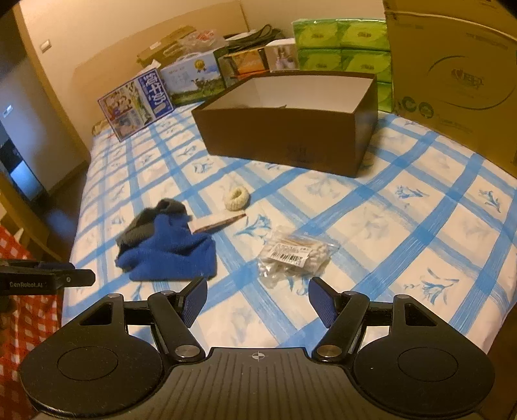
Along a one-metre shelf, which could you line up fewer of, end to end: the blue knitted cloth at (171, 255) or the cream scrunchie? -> The blue knitted cloth.
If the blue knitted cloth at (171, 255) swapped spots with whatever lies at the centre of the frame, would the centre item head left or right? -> Left.
